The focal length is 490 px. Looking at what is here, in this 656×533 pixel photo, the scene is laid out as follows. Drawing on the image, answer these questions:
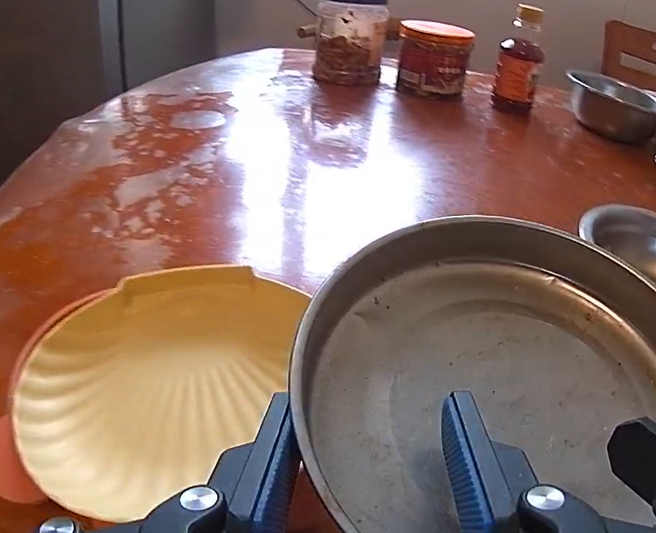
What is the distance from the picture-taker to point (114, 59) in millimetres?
881

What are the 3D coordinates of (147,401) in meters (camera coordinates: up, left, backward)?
(-0.061, 0.084, -0.209)

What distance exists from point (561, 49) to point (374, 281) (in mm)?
1512

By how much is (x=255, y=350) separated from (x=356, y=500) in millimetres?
125

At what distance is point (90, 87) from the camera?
87.2cm

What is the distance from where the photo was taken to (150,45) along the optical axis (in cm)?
101.2

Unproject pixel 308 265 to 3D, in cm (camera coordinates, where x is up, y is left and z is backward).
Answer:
(0.1, 1.2, -31.8)

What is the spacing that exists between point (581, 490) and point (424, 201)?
0.992ft

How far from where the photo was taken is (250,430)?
19.7 cm

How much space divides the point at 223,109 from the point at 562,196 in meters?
0.384

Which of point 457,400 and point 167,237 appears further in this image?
point 167,237

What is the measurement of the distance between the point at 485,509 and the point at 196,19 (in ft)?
4.652

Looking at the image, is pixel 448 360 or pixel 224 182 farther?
pixel 224 182

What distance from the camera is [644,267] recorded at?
1.056 feet

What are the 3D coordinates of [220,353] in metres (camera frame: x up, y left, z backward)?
(-0.042, 0.054, -0.233)

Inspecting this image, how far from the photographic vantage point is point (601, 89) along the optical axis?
61.6 centimetres

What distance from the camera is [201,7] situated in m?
1.236

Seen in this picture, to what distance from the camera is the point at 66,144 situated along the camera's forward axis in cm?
46.2

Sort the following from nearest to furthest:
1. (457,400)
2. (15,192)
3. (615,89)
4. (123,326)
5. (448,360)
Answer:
(457,400), (448,360), (123,326), (15,192), (615,89)

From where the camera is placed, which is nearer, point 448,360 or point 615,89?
point 448,360

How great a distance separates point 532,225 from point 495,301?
0.032 metres

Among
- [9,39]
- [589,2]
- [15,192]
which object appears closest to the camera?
[15,192]

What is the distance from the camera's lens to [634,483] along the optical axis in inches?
3.90
